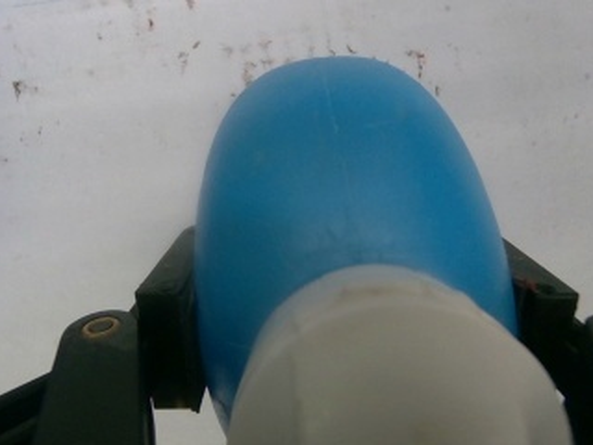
Is the spot at pixel 113,325 located more distant from the camera compared to the spot at pixel 440,60?
1) Yes
2) No
2
what is distance of the spot at pixel 189,73 to the camera
1) 0.213 metres
2) 0.081 metres
3) 0.132 metres
1
What's the camera's distance to the spot at pixel 167,340?
1) 0.059 metres
2) 0.084 metres
3) 0.120 metres
4) 0.173 metres
2
What depth would a depth sensor at the camera report for the spot at pixel 58,114?
1) 0.216 metres
2) 0.454 metres
1
